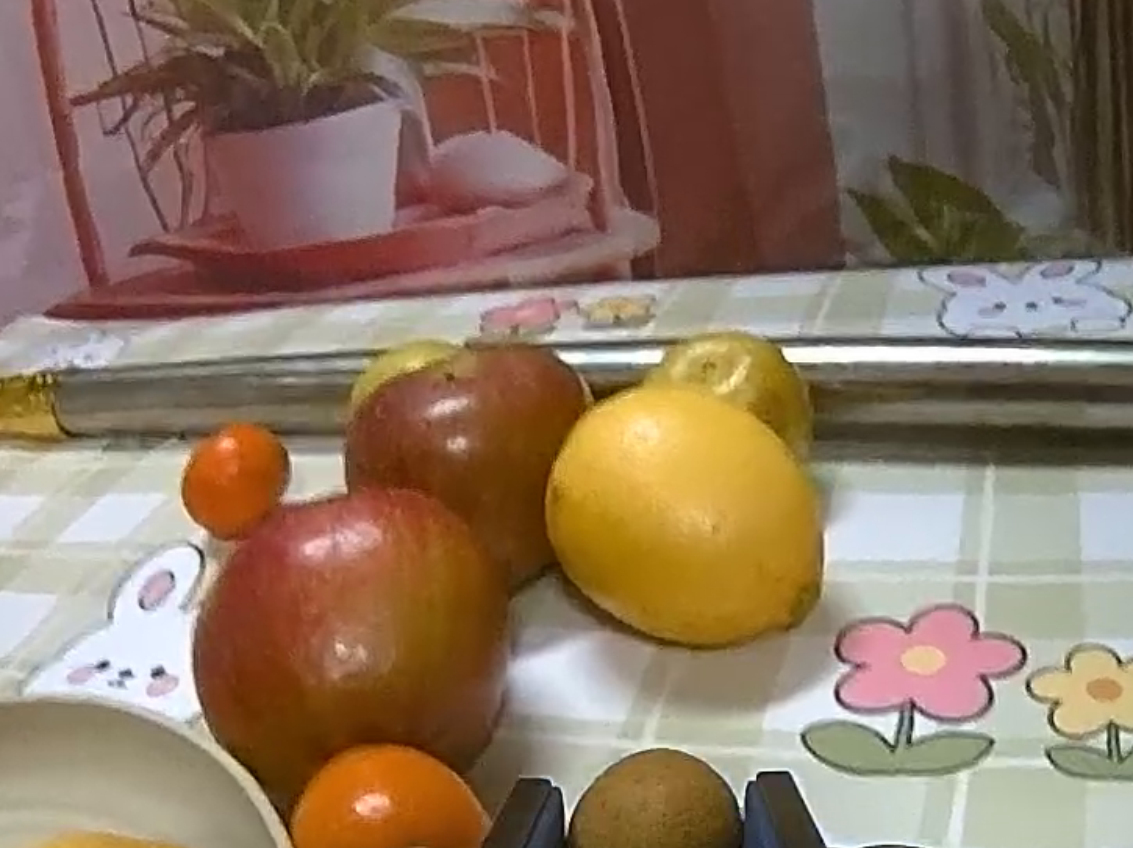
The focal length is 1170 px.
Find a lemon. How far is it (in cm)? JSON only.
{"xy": [685, 519], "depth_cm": 24.0}
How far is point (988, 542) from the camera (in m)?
0.282
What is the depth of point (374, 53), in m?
0.661
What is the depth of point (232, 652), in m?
0.219
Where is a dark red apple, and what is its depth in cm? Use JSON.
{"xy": [355, 619], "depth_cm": 21.5}
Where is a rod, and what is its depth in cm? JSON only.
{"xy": [1005, 400], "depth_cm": 30.7}
